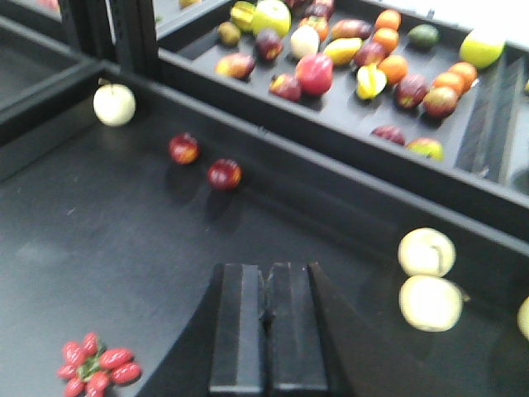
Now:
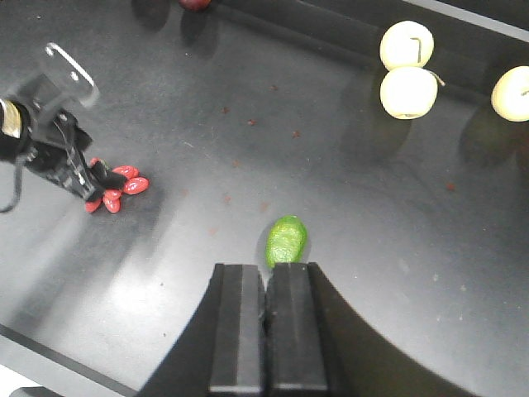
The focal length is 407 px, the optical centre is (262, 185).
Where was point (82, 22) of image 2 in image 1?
[115, 188]
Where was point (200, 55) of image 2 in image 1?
[220, 232]
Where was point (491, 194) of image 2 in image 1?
out of view
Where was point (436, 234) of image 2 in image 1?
out of view
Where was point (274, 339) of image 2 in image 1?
on the gripper
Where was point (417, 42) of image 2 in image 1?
[437, 251]
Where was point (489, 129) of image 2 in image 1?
[518, 353]
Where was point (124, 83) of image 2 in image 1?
[140, 253]
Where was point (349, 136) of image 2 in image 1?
hidden
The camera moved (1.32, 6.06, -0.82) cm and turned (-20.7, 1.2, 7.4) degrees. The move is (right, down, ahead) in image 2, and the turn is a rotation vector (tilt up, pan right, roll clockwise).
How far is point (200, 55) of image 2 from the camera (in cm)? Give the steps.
Match in image 1: (220, 232)
Lens distortion: small
Without the rotation = (220, 232) rotated by (20.7, -1.2, -7.4) degrees = (207, 89)
Disparity in y = 89 − 55 = 34 px
Pixels from centre = 89 − 185 = -96 px
Depth = (focal length × move down − pixels from centre × move ahead) ÷ disparity = (407 × 6.06 − (-96) × (-0.82)) ÷ 34 = (2466.42 − 78.72) ÷ 34 = 2387.7 ÷ 34 = 70.2 cm
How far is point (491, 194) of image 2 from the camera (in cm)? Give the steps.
Match in image 1: out of view, so can't triangulate
Depth ≈ 62.2 cm
